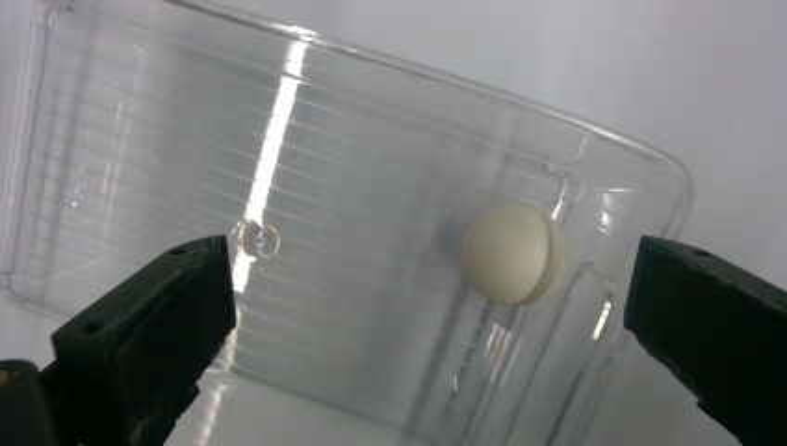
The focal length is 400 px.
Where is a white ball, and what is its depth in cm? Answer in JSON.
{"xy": [515, 246], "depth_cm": 14.5}
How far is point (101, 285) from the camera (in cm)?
20.9
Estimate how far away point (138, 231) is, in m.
0.20
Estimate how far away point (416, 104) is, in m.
0.18
